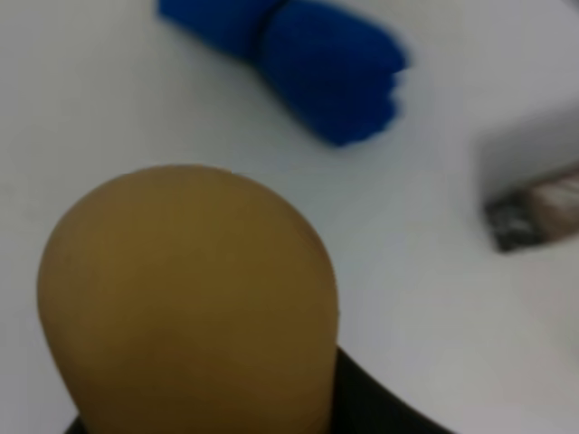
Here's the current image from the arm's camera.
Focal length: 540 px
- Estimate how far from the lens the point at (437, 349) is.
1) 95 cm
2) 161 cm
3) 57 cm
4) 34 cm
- 4
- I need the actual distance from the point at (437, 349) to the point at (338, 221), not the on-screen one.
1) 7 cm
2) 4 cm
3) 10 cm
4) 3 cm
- 3
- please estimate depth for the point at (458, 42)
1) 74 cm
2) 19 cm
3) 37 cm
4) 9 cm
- 3
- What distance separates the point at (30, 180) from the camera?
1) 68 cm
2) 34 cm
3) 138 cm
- 2
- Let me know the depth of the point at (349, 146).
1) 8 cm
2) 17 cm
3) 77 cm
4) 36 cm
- 4
